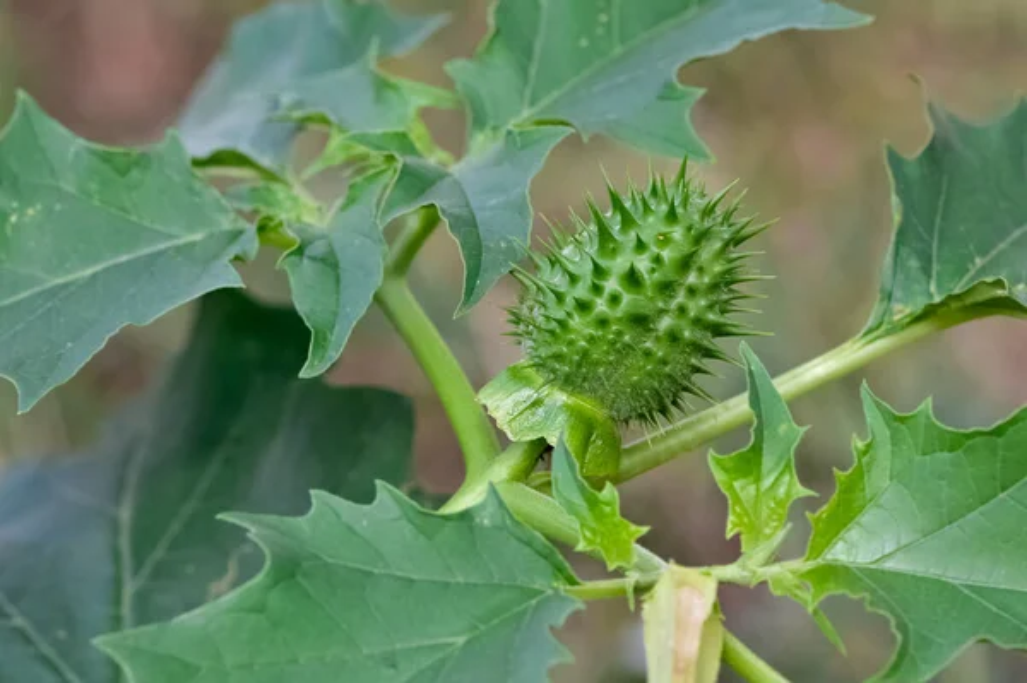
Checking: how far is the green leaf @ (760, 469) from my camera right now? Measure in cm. 26.1cm
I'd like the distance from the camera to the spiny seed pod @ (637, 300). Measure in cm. 28.1cm
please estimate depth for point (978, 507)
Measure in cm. 25.9cm
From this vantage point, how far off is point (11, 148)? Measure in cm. 30.1cm
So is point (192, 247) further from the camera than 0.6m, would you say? No
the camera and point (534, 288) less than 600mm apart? Yes
